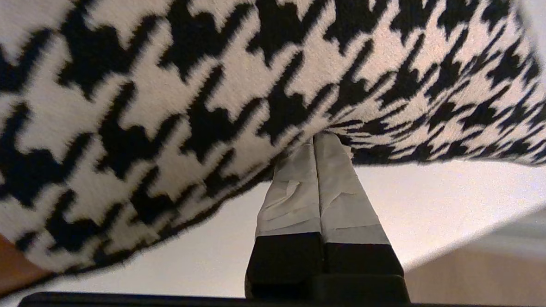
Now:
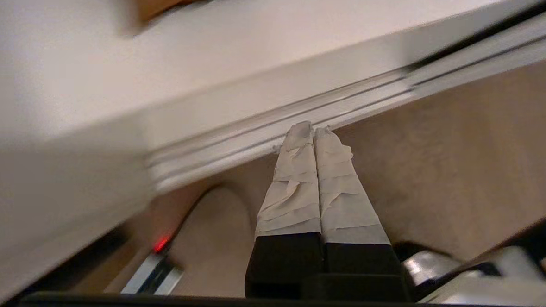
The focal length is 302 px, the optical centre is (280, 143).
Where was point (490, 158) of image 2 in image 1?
[465, 293]
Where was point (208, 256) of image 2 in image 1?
out of view
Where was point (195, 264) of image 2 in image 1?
out of view
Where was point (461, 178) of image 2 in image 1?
out of view
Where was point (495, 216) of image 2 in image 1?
out of view
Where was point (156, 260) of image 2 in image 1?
out of view
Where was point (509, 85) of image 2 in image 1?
hidden
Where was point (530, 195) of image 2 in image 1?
out of view
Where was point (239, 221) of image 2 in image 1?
out of view
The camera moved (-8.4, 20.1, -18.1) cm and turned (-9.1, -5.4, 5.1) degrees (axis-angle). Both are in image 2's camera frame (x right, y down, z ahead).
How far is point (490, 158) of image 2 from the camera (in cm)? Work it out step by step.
Same point in image 1: (465, 293)
Lens distortion: small
With the camera's turn undone = (465, 293) rotated by (9.1, 5.4, -5.1) degrees = (504, 227)
Shift in y = 227 − 158 = 69 px
Pixels from centre = 227 − 143 = 84 px
Depth = (focal length × move down − pixels from centre × move ahead) ÷ shift = (302 × 20.1 − 84 × (-18.1)) ÷ 69 = (6070.2 − (-1520.4)) ÷ 69 = 7590.6 ÷ 69 = 110.0 cm
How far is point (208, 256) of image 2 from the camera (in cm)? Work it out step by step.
Same point in image 1: out of view, so can't triangulate
Estimated depth ≈ 82.4 cm
